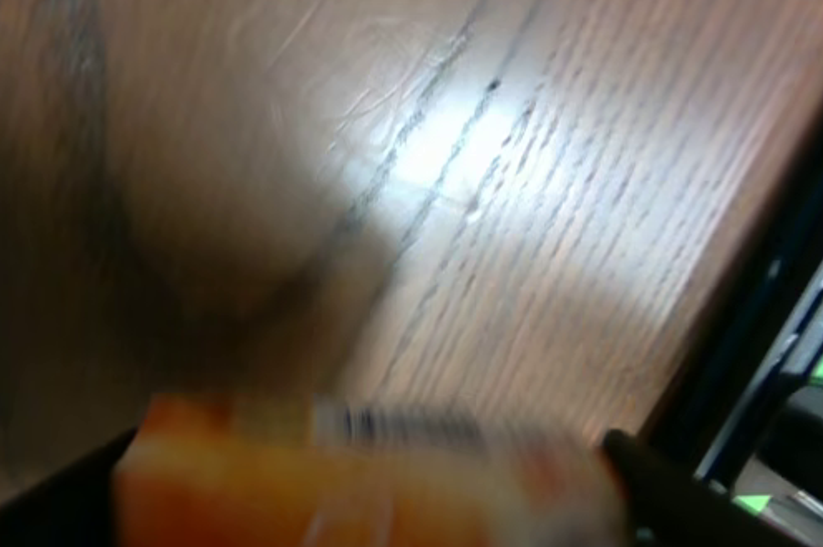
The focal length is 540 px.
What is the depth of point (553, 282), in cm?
14.7
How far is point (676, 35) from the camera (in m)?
0.132
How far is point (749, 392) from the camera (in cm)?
17.5
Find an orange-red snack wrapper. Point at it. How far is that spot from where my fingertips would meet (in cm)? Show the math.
Where the fingertips would meet: pixel (368, 458), depth ≈ 9.5 cm
Orange-red snack wrapper: pixel (282, 483), depth ≈ 6.8 cm
Ahead = object depth − fingertip depth = 6.8 − 9.5 = -2.7 cm
Right of the fingertips ≈ -1.1 cm
Down from the fingertips ≈ -0.6 cm
Distance = √(ahead² + right² + down²) = √((-2.7)² + (-1.1)² + (-0.6)²) = 3.0 cm
